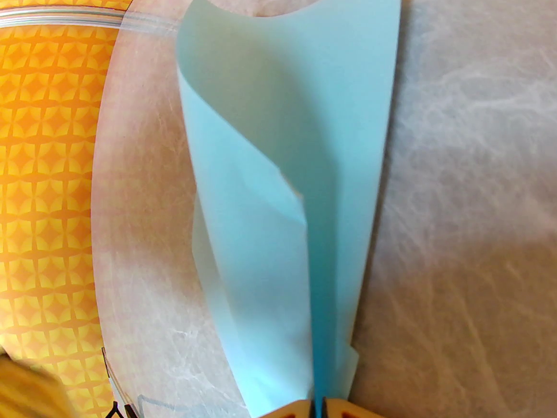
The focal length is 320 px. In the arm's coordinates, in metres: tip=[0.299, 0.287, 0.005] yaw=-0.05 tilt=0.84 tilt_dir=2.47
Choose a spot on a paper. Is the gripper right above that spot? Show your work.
Paper: at (297, 169)
Spot straight below the gripper: (328, 394)
Gap right in the picture ~ 0.000 m
Gap up in the picture ~ 0.067 m
Picture right, in the arm's axes = (cos(yaw), sin(yaw)) = (cos(-0.05), sin(-0.05)) = (0.999, -0.050)
Picture up, in the arm's axes = (-sin(yaw), cos(yaw)) = (0.050, 0.999)
Move = gap right * picture right + gap up * picture up = 0.000 * (0.999, -0.050) + 0.067 * (0.050, 0.999) = (0.003, 0.067) m
Goal = tip + move = (0.299, 0.287) + (0.003, 0.067) = (0.302, 0.354) m
Distance to move = sqrt(0.003**2 + 0.067**2) = 0.067 m
Lined up (within 0.02 m)? 0.067 >= 0.02, so no
